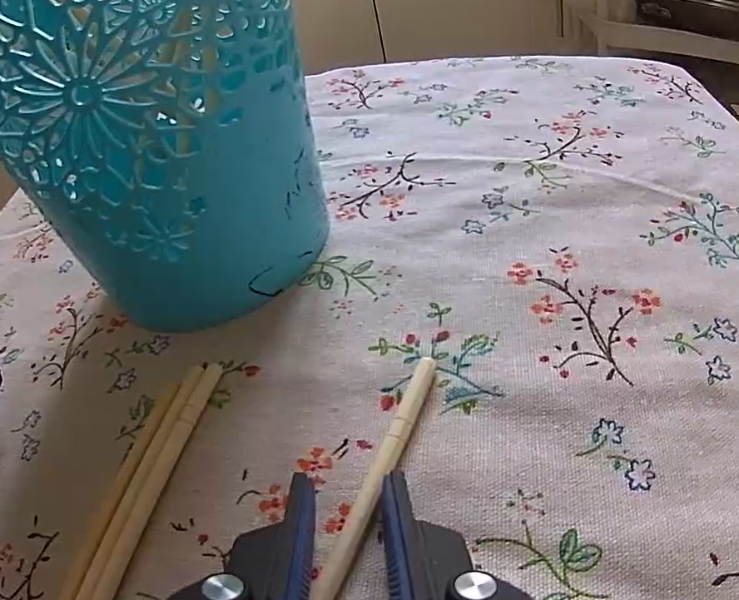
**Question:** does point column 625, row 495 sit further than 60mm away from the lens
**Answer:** Yep

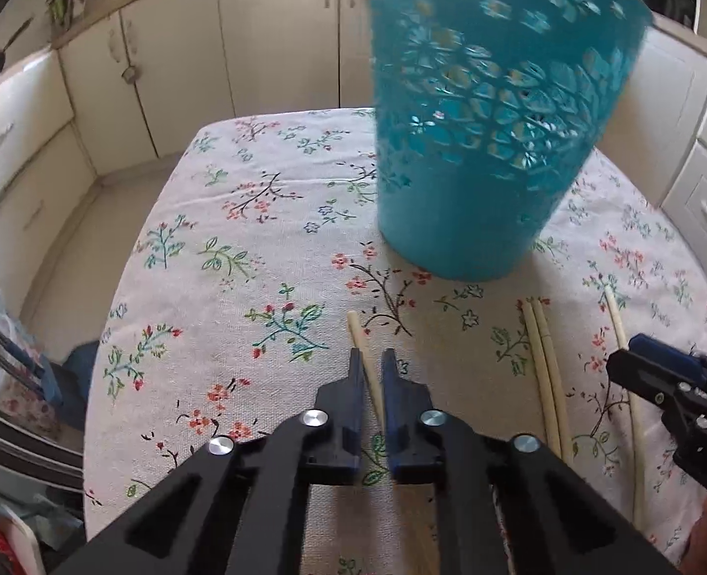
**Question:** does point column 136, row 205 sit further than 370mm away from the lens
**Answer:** Yep

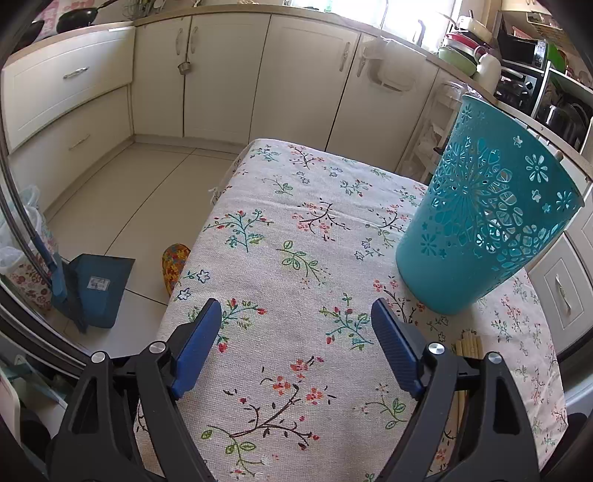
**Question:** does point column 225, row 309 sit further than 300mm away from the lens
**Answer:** Nope

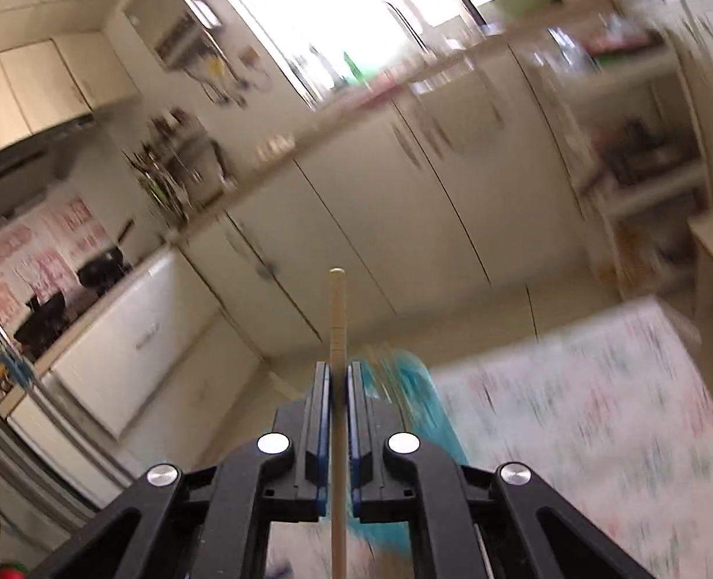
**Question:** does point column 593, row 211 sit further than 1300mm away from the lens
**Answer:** Nope

